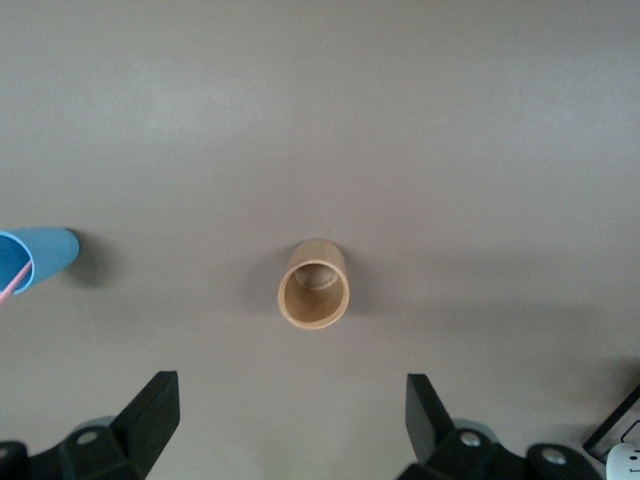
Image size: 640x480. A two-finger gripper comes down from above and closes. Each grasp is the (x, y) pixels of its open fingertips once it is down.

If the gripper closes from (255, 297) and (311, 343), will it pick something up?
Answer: No

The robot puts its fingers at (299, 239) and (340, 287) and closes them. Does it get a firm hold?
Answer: Yes

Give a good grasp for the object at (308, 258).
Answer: [[286, 260], [349, 270]]

